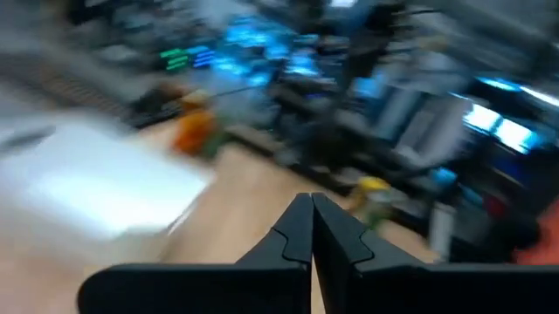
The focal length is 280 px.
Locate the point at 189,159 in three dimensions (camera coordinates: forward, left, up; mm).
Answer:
(566, 184, 2)

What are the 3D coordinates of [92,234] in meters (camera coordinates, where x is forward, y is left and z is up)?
(0.252, 0.170, -0.067)

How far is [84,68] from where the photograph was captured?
340.0cm

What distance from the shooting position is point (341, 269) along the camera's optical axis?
65 millimetres

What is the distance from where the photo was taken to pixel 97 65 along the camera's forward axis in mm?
3668

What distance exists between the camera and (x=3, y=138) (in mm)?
278

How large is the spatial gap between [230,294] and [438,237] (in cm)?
77.7

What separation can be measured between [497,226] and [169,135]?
0.893 m

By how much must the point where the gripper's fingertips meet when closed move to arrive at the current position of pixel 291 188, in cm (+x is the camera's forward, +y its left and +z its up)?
(54.9, -1.2, -4.8)

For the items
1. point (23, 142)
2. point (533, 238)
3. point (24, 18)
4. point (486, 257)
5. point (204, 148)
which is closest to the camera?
point (23, 142)

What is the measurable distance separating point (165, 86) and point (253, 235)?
255.8cm

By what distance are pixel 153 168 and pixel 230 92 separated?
4.367 m

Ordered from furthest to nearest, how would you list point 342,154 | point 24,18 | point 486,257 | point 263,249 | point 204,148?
1. point 24,18
2. point 342,154
3. point 486,257
4. point 204,148
5. point 263,249

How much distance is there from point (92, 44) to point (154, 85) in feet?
7.423

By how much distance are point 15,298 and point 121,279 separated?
0.284 m

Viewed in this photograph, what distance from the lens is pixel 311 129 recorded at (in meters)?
0.732

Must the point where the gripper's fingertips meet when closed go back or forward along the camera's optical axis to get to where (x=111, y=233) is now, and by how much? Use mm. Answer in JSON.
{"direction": "forward", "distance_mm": 140}

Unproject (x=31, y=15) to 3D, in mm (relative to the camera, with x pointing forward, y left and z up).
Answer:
(3857, 3433, 1991)

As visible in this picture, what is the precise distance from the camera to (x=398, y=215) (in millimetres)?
783

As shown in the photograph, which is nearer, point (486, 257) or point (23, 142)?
point (23, 142)

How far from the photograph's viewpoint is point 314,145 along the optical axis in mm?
743

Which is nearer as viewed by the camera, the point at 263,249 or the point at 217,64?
the point at 263,249

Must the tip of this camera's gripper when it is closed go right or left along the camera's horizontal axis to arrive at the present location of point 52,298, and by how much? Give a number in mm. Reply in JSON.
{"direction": "left", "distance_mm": 201}

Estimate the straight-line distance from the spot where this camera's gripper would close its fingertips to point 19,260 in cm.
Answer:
28.8

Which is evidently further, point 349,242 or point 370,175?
point 370,175

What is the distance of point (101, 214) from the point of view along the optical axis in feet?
1.088

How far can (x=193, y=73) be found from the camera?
453.5 cm
